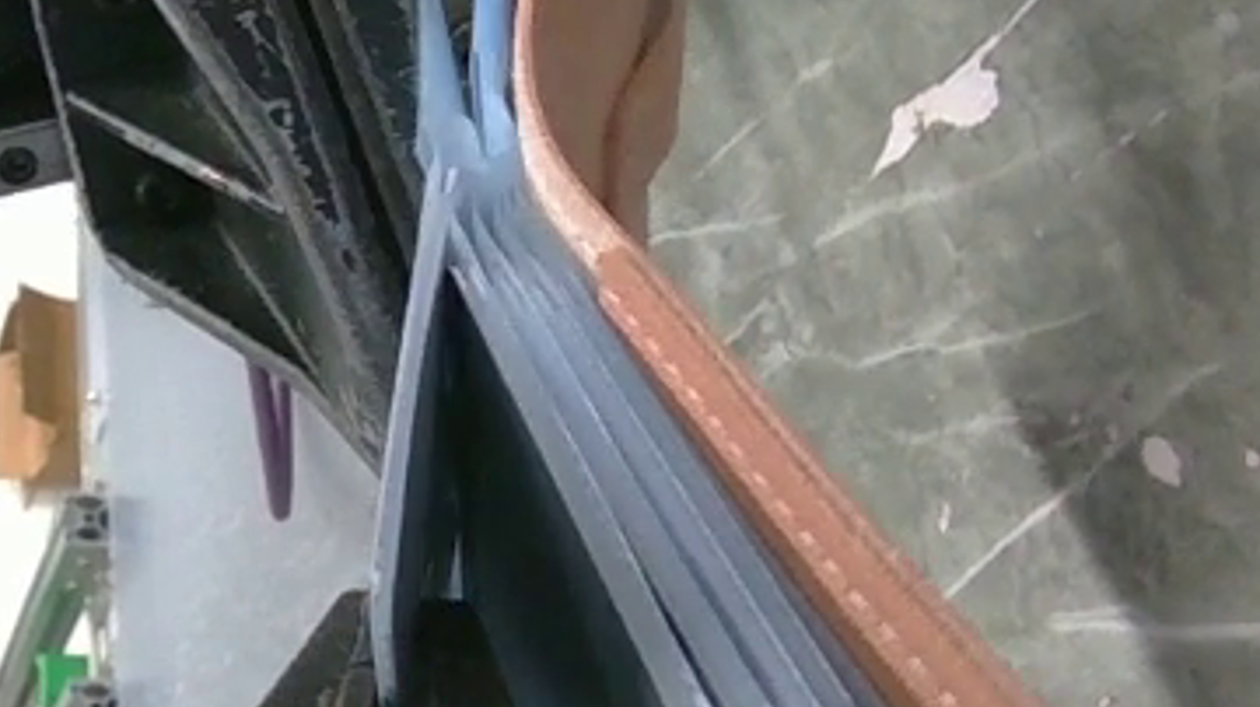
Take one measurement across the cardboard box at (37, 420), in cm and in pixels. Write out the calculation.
Physical size ~ 38.6 cm
Endpoints: (33, 291), (40, 491)
Size in pixels = sqrt((40 - 33)**2 + (491 - 291)**2) = 200 px
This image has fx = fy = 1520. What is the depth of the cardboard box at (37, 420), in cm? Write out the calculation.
Depth = focal length * physical size / size in pixels = 1520 * 38.6 / 200 = 293.4 cm
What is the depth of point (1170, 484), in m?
0.225
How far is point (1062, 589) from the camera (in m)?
0.242
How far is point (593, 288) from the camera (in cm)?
12.7
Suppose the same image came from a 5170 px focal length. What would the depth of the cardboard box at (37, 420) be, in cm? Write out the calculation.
Depth = focal length * physical size / size in pixels = 5170 * 38.6 / 200 = 997.8 cm
